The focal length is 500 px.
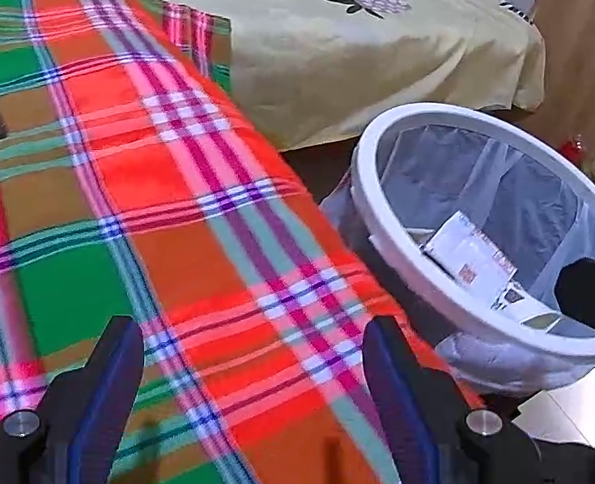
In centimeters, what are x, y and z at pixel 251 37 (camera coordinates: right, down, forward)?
(-5.7, -26.0, 59.9)

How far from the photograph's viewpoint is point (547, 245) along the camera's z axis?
41.4 cm

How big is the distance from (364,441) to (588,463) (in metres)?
0.118

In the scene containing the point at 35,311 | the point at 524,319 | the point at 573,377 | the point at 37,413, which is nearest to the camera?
the point at 37,413

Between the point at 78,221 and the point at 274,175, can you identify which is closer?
the point at 78,221

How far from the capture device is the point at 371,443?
0.179m

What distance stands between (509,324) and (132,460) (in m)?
0.190

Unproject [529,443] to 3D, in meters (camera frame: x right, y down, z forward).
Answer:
(0.040, 0.035, 0.074)

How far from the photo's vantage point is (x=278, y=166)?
279mm

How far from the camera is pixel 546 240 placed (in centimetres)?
41.6

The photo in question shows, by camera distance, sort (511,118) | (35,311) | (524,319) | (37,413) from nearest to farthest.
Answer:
(37,413), (35,311), (524,319), (511,118)

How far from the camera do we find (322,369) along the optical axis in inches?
7.72

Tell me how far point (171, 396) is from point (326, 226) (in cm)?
12.3

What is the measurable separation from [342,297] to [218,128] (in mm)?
125

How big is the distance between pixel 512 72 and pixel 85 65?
881 millimetres

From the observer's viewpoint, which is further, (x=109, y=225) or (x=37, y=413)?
(x=109, y=225)

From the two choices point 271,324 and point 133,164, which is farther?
point 133,164

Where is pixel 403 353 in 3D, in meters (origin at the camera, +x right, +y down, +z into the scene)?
(0.023, 0.024, 0.103)

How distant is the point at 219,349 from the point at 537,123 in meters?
1.119

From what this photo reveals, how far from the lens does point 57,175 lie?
0.227 metres

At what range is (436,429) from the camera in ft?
0.265

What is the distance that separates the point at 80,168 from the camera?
0.234m

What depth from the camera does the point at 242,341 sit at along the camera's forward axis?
196 millimetres
